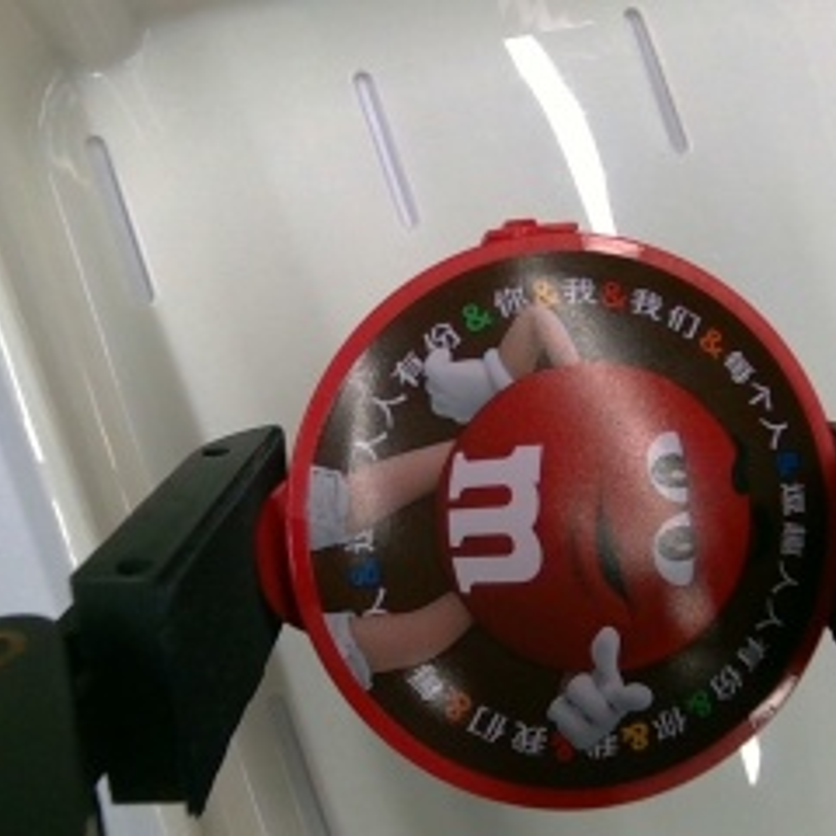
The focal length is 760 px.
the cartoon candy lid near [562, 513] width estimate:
5.5 cm.
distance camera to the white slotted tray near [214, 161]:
15.5 cm.
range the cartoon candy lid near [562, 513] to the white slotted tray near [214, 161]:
12.1 cm.
